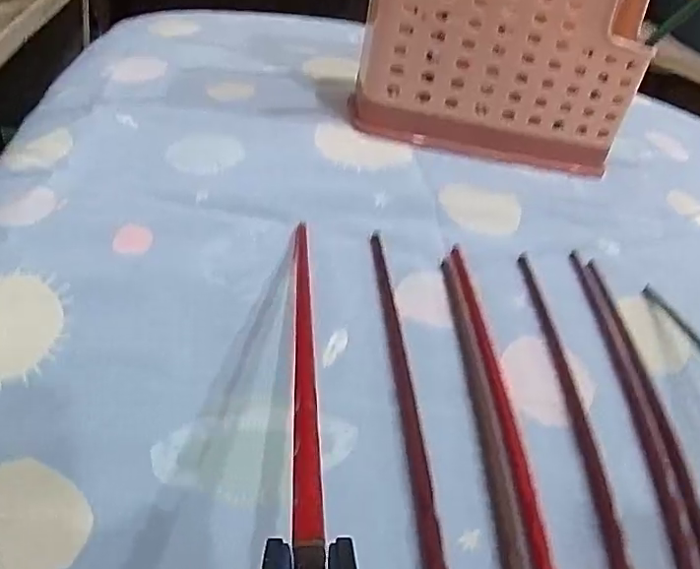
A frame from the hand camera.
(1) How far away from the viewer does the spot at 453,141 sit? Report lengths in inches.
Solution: 15.2 inches
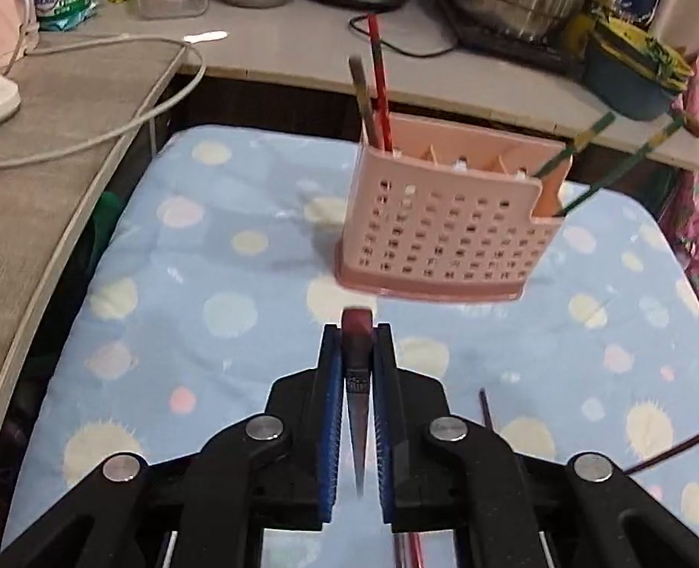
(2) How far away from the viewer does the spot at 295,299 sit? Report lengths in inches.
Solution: 15.8 inches
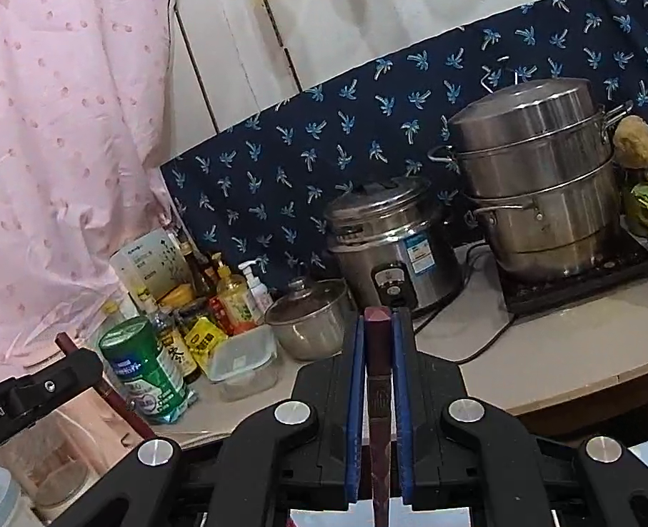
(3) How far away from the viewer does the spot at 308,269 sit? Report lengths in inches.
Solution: 50.2 inches
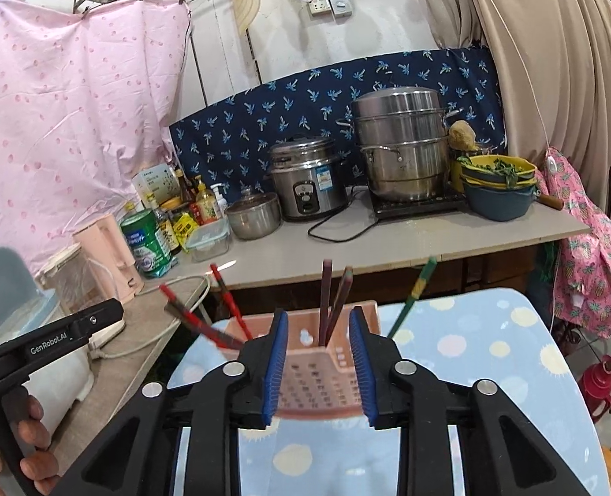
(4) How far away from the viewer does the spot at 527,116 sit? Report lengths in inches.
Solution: 26.9 inches
